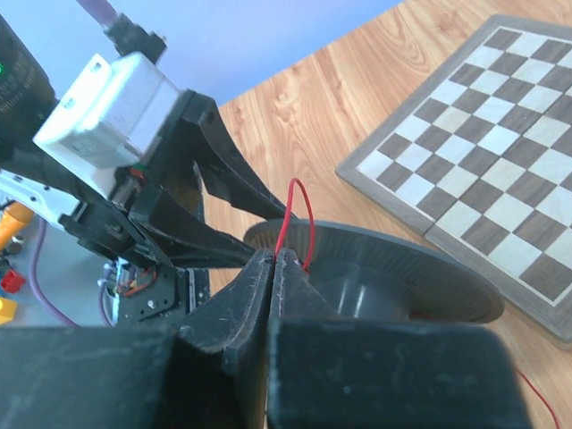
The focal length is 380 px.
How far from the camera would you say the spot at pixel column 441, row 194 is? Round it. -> The distance between the lens and the spot at pixel column 441, row 194 is 39cm.
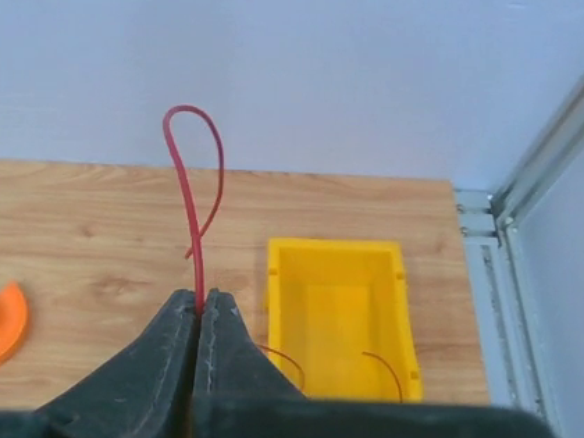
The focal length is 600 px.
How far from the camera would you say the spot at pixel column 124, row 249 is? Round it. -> The distance between the lens and the spot at pixel column 124, row 249 is 60cm.
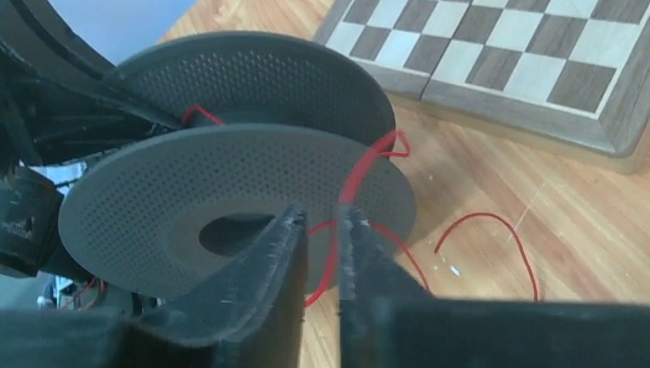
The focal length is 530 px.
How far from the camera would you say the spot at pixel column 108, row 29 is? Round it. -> The distance between the lens and the spot at pixel column 108, row 29 is 70cm.
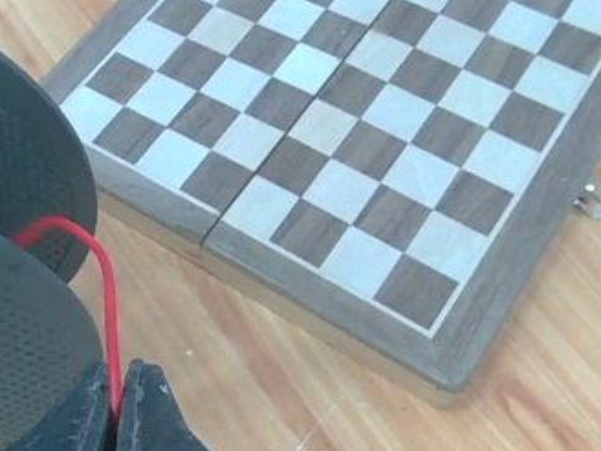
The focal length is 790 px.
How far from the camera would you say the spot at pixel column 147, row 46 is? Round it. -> The distance between the lens and the spot at pixel column 147, row 46 is 47cm.
